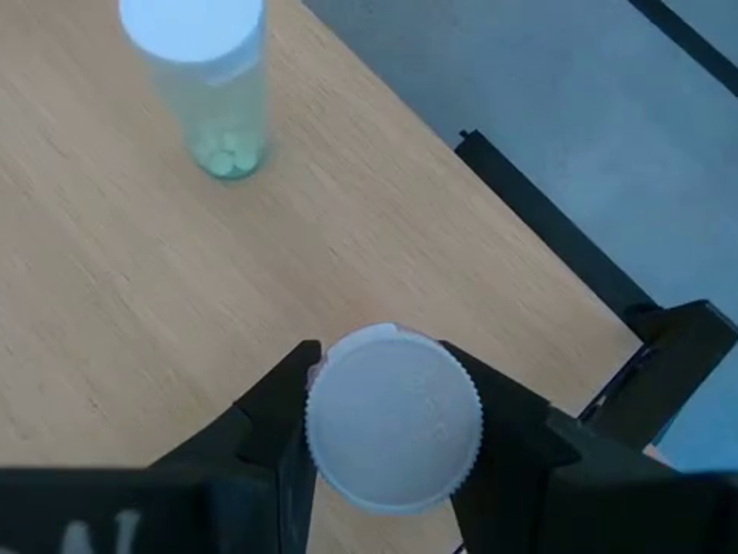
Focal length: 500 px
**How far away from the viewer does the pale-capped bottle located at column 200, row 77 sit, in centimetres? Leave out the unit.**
9.0

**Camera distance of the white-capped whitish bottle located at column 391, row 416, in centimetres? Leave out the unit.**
7.6

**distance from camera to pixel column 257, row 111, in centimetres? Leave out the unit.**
11.6

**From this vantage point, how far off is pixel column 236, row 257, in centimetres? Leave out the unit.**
14.2

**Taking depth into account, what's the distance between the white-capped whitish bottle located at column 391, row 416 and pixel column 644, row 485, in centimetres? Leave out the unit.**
3.8

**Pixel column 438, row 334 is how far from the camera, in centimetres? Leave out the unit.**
14.7

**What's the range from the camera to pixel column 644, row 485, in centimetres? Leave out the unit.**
4.4

